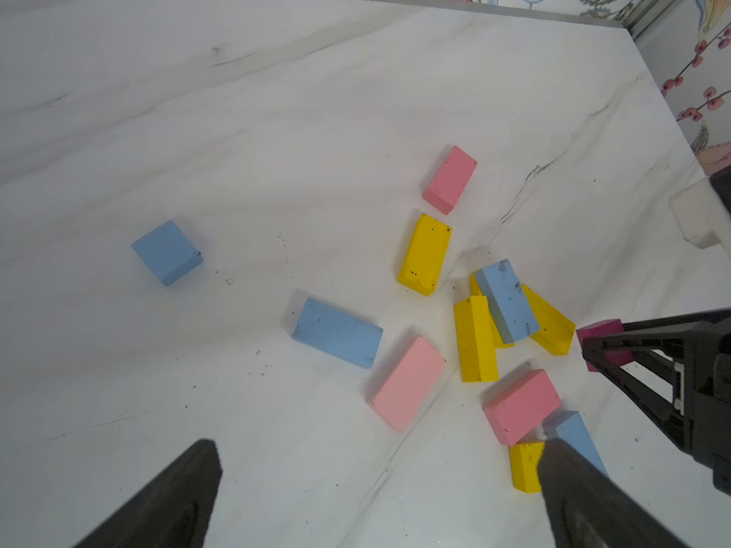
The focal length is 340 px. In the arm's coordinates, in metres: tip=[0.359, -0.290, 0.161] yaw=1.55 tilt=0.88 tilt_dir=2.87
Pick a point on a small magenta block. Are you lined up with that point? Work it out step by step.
Small magenta block: pixel (450, 180)
Spot straight below the gripper: (320, 431)
Error right in the picture: about 0.105 m
Error up in the picture: about 0.196 m
Picture right, in the arm's axes = (cos(yaw), sin(yaw)) = (cos(1.55), sin(1.55)) = (0.021, 1.000)
Picture up, in the arm's axes = (-sin(yaw), cos(yaw)) = (-1.000, 0.021)
Move = error right * picture right + error up * picture up = 0.105 * (0.021, 1.000) + 0.196 * (-1.000, 0.021) = (-0.194, 0.109) m
New position = tip + move = (0.359, -0.290) + (-0.194, 0.109) = (0.165, -0.181) m
Distance to move = sqrt((-0.194)^2 + 0.109^2) = 0.223 m
Lined up (within 0.02 m)? 0.223 >= 0.02, so no
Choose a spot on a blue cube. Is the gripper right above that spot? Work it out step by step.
Blue cube: pixel (497, 280)
Spot straight below the gripper: (320, 431)
Error right in the picture: about 0.132 m
Error up in the picture: about 0.103 m
Picture right, in the arm's axes = (cos(yaw), sin(yaw)) = (cos(1.55), sin(1.55)) = (0.021, 1.000)
Picture up, in the arm's axes = (-sin(yaw), cos(yaw)) = (-1.000, 0.021)
Move = error right * picture right + error up * picture up = 0.132 * (0.021, 1.000) + 0.103 * (-1.000, 0.021) = (-0.100, 0.134) m
New position = tip + move = (0.359, -0.290) + (-0.100, 0.134) = (0.259, -0.156) m
Distance to move = sqrt((-0.100)^2 + 0.134^2) = 0.167 m
Lined up (within 0.02 m)? 0.167 >= 0.02, so no
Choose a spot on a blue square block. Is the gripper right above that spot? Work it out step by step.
Blue square block: pixel (166, 250)
Spot straight below the gripper: (320, 431)
Error right in the picture: about -0.109 m
Error up in the picture: about 0.105 m
Picture right, in the arm's axes = (cos(yaw), sin(yaw)) = (cos(1.55), sin(1.55)) = (0.021, 1.000)
Picture up, in the arm's axes = (-sin(yaw), cos(yaw)) = (-1.000, 0.021)
Move = error right * picture right + error up * picture up = -0.109 * (0.021, 1.000) + 0.105 * (-1.000, 0.021) = (-0.107, -0.107) m
New position = tip + move = (0.359, -0.290) + (-0.107, -0.107) = (0.252, -0.397) m
Distance to move = sqrt((-0.107)^2 + (-0.107)^2) = 0.151 m
Lined up (within 0.02 m)? 0.151 >= 0.02, so no
